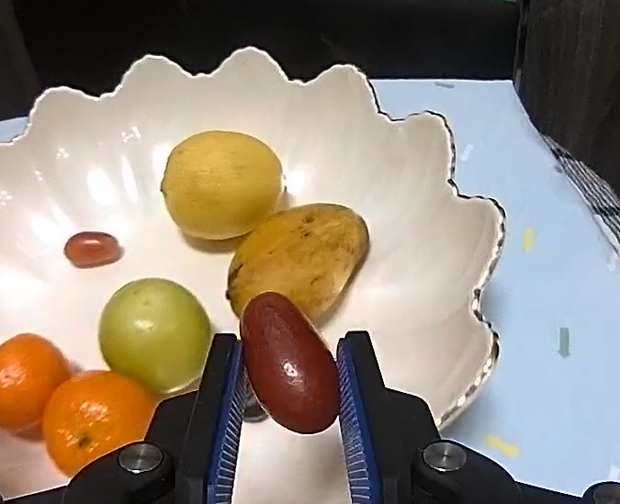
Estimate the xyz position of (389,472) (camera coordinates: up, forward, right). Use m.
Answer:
(-0.033, 0.081, 0.012)

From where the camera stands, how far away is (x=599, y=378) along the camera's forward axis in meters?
0.220

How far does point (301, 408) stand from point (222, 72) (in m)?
0.242

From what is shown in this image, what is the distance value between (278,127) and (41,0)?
455mm

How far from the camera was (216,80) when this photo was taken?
12.21 inches

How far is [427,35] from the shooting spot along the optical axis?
0.440m

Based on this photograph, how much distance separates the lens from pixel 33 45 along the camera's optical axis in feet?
2.053

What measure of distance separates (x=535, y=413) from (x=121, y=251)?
0.220 meters

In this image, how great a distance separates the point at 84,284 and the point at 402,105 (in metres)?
0.227

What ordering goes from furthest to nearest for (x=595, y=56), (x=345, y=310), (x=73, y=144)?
(x=595, y=56) → (x=73, y=144) → (x=345, y=310)

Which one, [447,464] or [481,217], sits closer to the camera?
[447,464]

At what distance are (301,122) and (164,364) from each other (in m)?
0.150

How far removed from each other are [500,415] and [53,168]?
10.36 inches

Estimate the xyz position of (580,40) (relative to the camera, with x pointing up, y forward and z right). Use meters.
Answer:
(0.161, 0.388, 0.216)

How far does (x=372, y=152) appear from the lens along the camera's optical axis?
27.3 centimetres

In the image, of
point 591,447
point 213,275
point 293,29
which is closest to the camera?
point 591,447

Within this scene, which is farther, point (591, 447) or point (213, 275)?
point (213, 275)

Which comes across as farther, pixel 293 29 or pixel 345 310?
pixel 293 29

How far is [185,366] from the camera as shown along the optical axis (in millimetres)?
217

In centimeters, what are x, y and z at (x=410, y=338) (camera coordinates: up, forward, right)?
(-3.5, 22.6, 4.0)

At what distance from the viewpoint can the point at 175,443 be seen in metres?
0.089

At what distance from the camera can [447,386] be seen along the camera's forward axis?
0.573 feet

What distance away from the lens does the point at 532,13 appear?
390 mm
